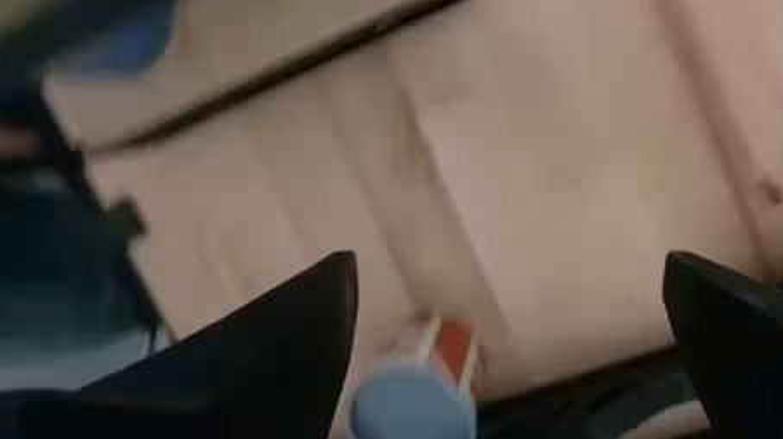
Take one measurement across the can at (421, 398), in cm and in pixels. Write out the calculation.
True size ≈ 5.6 cm
Edges: (357, 390), (474, 405)
Size in the image = sqrt((474 - 357)^2 + (405 - 390)^2) = 118 px
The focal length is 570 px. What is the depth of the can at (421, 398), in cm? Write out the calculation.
Distance = focal length * true size / size in the image = 570 * 5.6 / 118 = 27.1 cm
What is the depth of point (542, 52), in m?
0.287
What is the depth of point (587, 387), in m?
0.296
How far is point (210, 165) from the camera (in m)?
0.315
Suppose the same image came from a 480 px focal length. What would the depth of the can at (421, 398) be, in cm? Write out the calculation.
Distance = focal length * true size / size in the image = 480 * 5.6 / 118 = 22.8 cm
